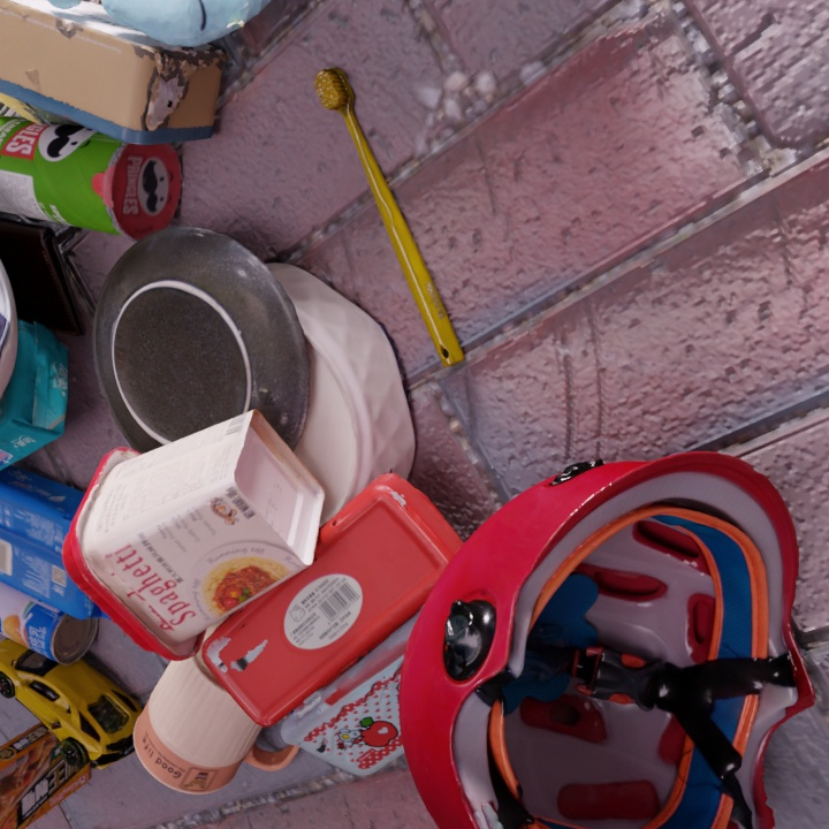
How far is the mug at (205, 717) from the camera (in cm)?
76.9
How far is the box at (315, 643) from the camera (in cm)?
65.9
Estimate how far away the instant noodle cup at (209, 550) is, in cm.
63.9
